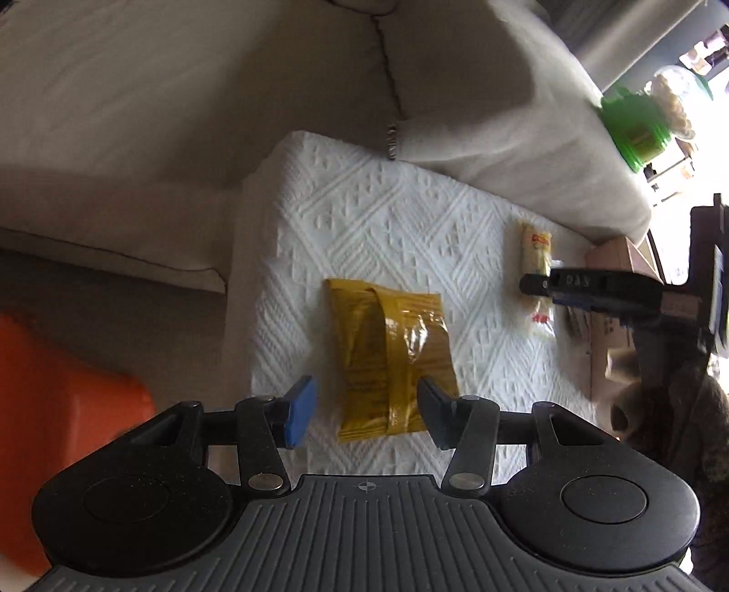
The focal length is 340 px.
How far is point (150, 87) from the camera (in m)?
0.28
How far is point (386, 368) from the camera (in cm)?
19.4
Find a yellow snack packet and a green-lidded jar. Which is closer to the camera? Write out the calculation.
Yellow snack packet: pixel (393, 336), depth ≈ 20.0 cm
Green-lidded jar: pixel (634, 132), depth ≈ 23.8 cm
Comparison: 20.0 < 23.8
Answer: yellow snack packet
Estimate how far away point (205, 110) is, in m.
0.31
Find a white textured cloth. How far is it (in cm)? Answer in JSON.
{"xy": [327, 208], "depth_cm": 24.0}
